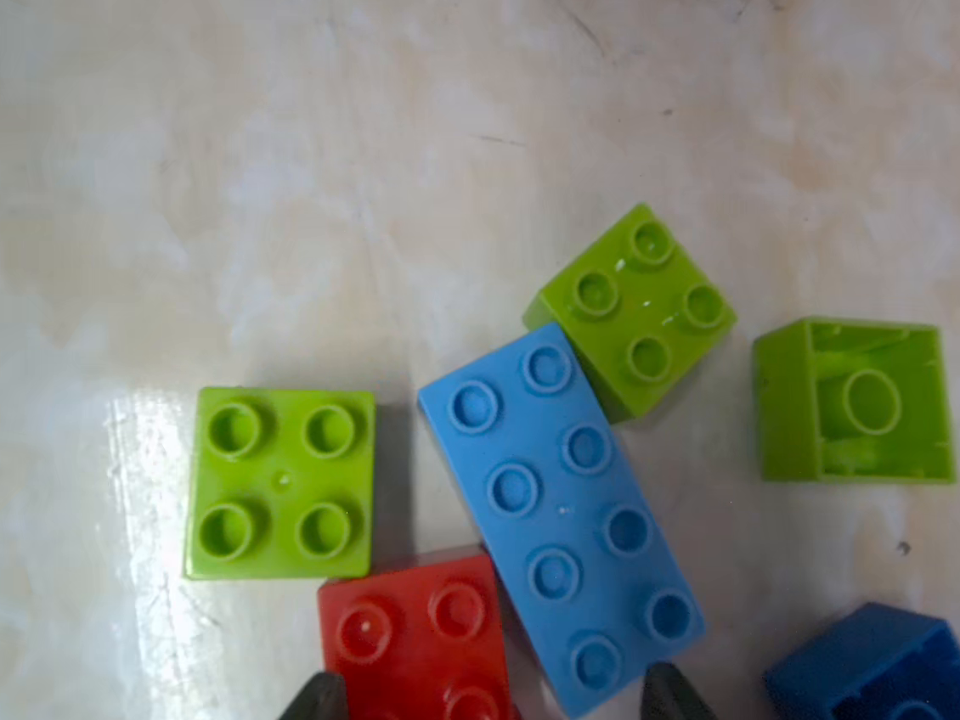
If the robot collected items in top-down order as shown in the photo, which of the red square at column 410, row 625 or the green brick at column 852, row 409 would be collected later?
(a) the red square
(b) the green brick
(a) the red square
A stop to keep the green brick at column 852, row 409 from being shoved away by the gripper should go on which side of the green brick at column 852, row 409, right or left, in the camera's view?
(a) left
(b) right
(b) right
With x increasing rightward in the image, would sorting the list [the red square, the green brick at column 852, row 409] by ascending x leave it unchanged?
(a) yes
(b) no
(a) yes
